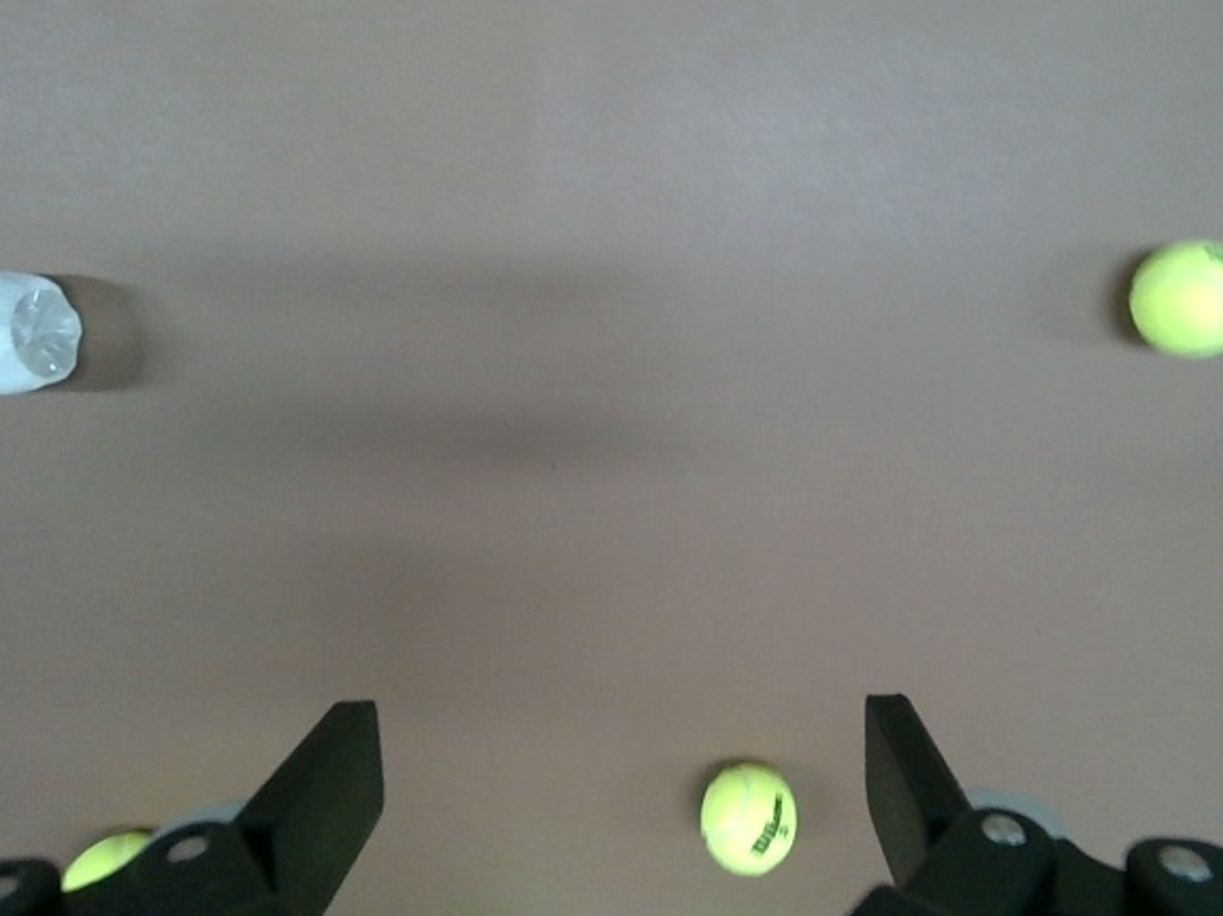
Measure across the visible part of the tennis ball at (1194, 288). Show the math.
Physical span ≈ 6.8 cm
Opposite edges: (1194, 241), (1194, 356)
Span in the image = 356 - 241 = 115 px
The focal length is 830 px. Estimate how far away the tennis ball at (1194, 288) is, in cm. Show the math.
Depth = focal length × physical span / span in the image = 830 × 6.8 / 115 = 49.1 cm
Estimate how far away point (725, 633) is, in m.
0.583
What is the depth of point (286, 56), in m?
0.488
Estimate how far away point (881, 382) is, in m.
0.539
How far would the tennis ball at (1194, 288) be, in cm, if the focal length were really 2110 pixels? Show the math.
Depth = focal length × physical span / span in the image = 2110 × 6.8 / 115 = 124.8 cm
